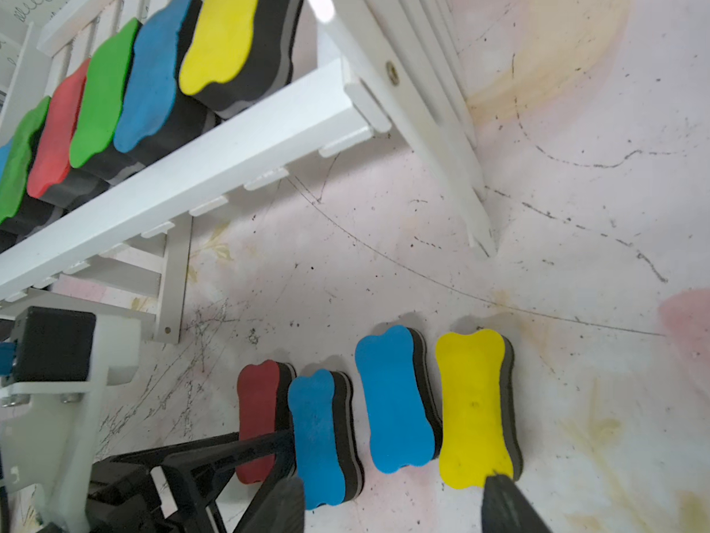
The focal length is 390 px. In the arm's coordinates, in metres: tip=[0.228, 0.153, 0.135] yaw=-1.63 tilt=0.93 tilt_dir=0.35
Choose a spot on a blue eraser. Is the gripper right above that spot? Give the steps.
Blue eraser: pixel (403, 419)
Spot straight below the gripper: (505, 467)
Offset right in the image ≈ -0.047 m
Offset up in the image ≈ 0.021 m
Image right, in the arm's axes = (cos(yaw), sin(yaw)) = (cos(-1.63), sin(-1.63)) = (-0.059, -0.998)
Image up, in the arm's axes = (-sin(yaw), cos(yaw)) = (0.998, -0.059)
Move = offset right * image right + offset up * image up = -0.047 * (-0.059, -0.998) + 0.021 * (0.998, -0.059) = (0.024, 0.046) m
Target = tip + move = (0.228, 0.153) + (0.024, 0.046) = (0.252, 0.199) m
Length of the move = sqrt(0.024^2 + 0.046^2) = 0.052 m
Lined up (within 0.02 m)? 0.052 >= 0.02, so no
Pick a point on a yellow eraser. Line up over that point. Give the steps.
Yellow eraser: pixel (480, 450)
Spot straight below the gripper: (505, 467)
Offset right in the image ≈ -0.006 m
Offset up in the image ≈ 0.008 m
Image right, in the arm's axes = (cos(yaw), sin(yaw)) = (cos(-1.63), sin(-1.63)) = (-0.059, -0.998)
Image up, in the arm's axes = (-sin(yaw), cos(yaw)) = (0.998, -0.059)
Move = offset right * image right + offset up * image up = -0.006 * (-0.059, -0.998) + 0.008 * (0.998, -0.059) = (0.008, 0.006) m
Target = tip + move = (0.228, 0.153) + (0.008, 0.006) = (0.236, 0.159) m
Length of the move = sqrt(0.008^2 + 0.006^2) = 0.010 m
Lined up to begin with (within 0.02 m)? 0.010 < 0.02, so yes
